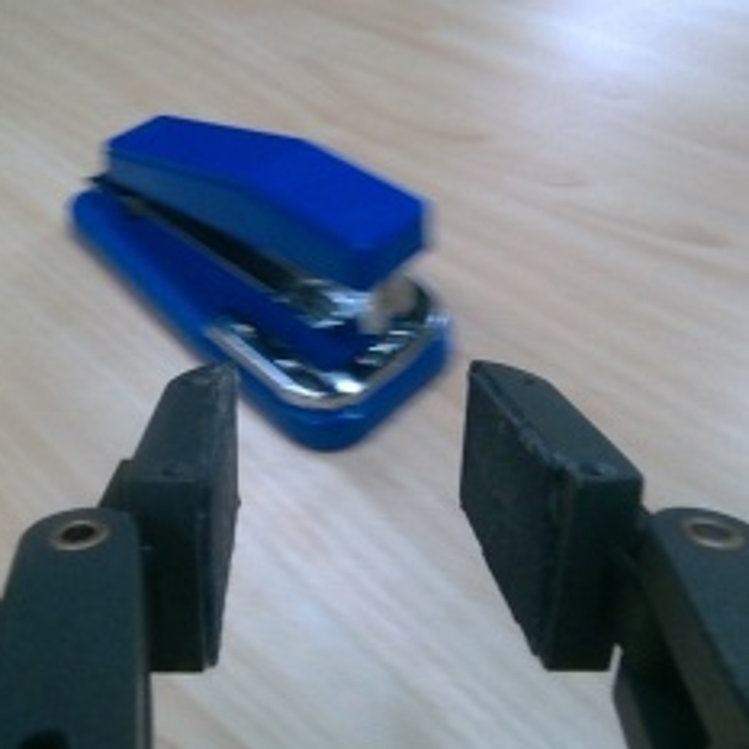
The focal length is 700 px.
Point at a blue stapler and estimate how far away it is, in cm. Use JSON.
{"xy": [258, 236], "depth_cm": 17.2}
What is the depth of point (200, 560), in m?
0.076
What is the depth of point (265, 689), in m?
0.143
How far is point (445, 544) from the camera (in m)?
0.161
